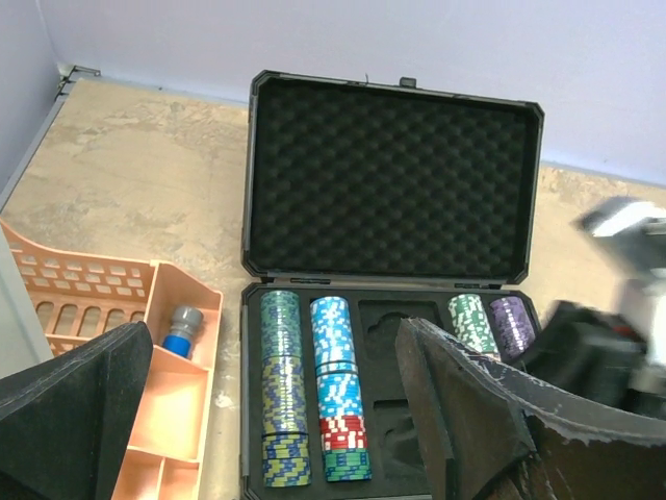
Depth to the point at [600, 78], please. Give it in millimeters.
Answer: 679 millimeters
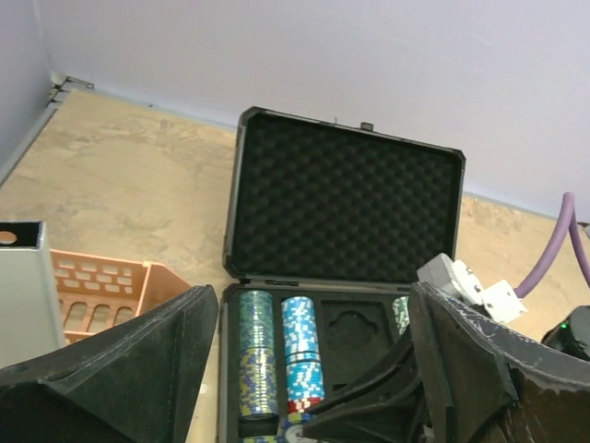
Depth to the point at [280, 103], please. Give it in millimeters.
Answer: 716 millimeters
